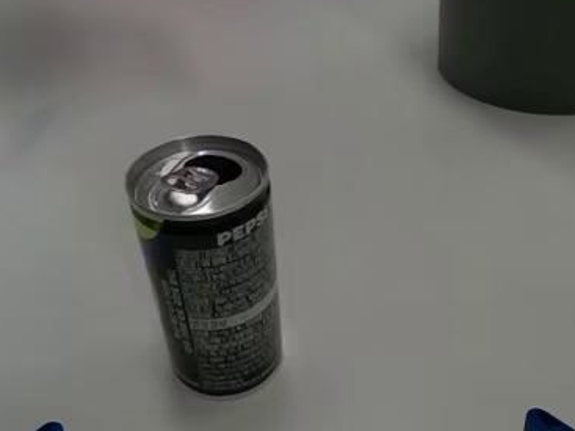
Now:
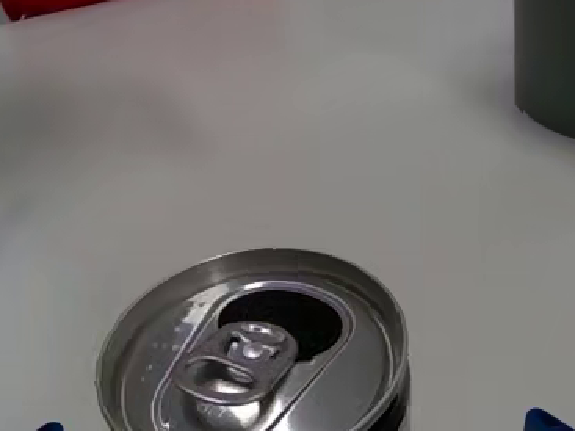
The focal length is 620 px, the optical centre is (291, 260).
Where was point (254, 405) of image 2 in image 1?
[196, 196]
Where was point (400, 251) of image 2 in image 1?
[321, 165]
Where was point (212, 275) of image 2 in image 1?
[182, 146]
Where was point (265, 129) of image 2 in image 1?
[239, 67]
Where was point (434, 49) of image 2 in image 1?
[387, 12]
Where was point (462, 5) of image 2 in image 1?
out of view
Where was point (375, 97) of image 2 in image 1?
[329, 50]
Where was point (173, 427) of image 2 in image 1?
[158, 204]
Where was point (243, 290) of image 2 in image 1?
[197, 154]
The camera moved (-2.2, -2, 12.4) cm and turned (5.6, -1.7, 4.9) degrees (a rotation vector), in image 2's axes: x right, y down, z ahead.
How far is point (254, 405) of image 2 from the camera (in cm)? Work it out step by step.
Match in image 1: (196, 196)
Lens distortion: small
Without the rotation = (196, 196) rotated by (-5.6, 1.7, -4.9) degrees = (213, 264)
Shift in y = 264 - 405 = -141 px
Pixels from centre = 264 - 260 = 4 px
Depth = (focal length * move down - pixels from centre * move ahead) / shift = (620 * (-2) - 4 * 12.4) / (-141) = (-1240 - 49.6) / (-141) = -1289.6 / (-141) = 9.1 cm
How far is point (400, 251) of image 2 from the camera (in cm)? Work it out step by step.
Match in image 1: (321, 165)
Lens distortion: small
Without the rotation = (321, 165) rotated by (-5.6, 1.7, -4.9) degrees = (333, 223)
Shift in x = 333 - 400 = -67 px
Pixels from centre = 333 - 291 = 42 px
Depth = (focal length * move right - pixels from centre * move ahead) / shift = (620 * (-2.2) - 42 * 12.4) / (-67) = (-1364 - 520.8) / (-67) = -1884.8 / (-67) = 28.1 cm
